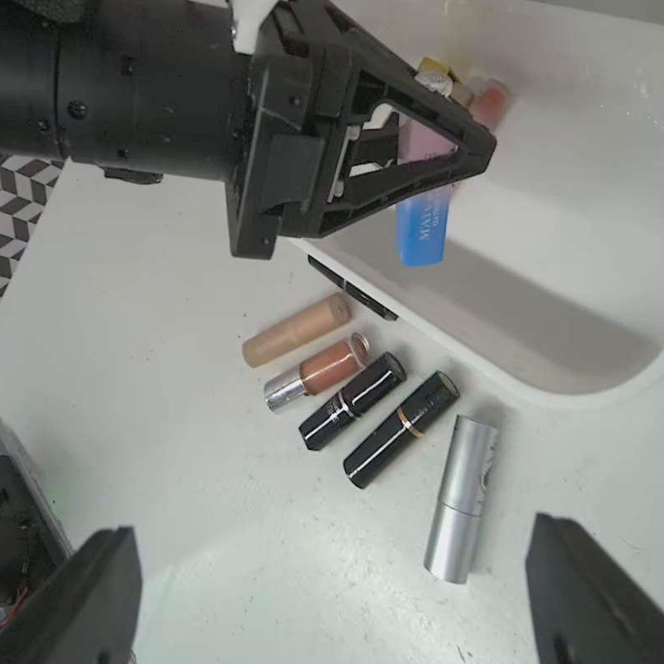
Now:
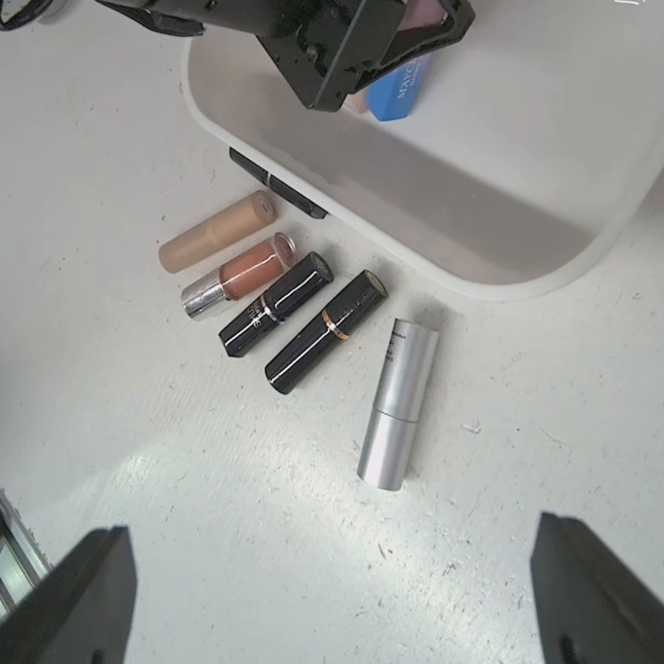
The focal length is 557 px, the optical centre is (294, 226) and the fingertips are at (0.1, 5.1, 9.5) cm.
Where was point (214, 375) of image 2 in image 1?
[292, 467]
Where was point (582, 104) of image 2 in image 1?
[639, 221]
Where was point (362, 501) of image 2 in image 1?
[440, 600]
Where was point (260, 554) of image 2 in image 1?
[338, 650]
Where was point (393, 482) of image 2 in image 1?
[458, 575]
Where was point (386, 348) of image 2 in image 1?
[449, 443]
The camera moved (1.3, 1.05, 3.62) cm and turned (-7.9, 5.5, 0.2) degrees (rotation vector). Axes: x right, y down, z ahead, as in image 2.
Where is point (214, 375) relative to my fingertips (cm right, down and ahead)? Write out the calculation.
Match in image 1: (292, 467)
Lens distortion: small
Corrected for the turn = (292, 467) rotated by (7.9, -5.5, -0.2) degrees = (240, 381)
Parallax in x = 240 - 214 = 26 px
Pixels from centre = 240 - 294 = -54 px
Depth = (focal length * move right - pixels from centre * move ahead) / parallax = (557 * 1.3 - (-54) * 3.62) / 26 = (724.1 - (-195.48)) / 26 = 919.58 / 26 = 35.4 cm
Right of the camera ≈ -5.1 cm
Down from the camera ≈ 8.9 cm
From the fingertips = (right, down, depth) - fingertips = (-5.1, 8.9, 35.4) - (0.1, 5.1, 9.5) = (-5.2, 3.8, 25.9) cm
Between the fingers? no
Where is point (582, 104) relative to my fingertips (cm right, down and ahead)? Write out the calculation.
Match in image 1: (639, 221)
Lens distortion: small, but non-square pixels can throw off triangulation
Depth ≈ 26.3 cm
Right of the camera ≈ 13.5 cm
Down from the camera ≈ -5.5 cm
From the fingertips = (right, down, depth) - fingertips = (13.5, -5.5, 26.3) - (0.1, 5.1, 9.5) = (13.4, -10.6, 16.8) cm
Between the fingers? no
